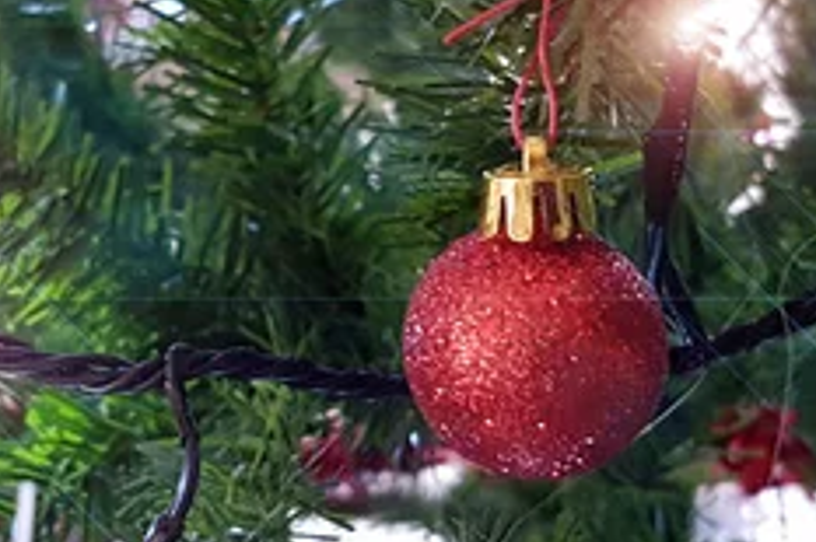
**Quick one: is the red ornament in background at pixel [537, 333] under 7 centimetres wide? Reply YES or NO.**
YES

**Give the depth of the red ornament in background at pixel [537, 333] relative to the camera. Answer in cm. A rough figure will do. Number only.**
30

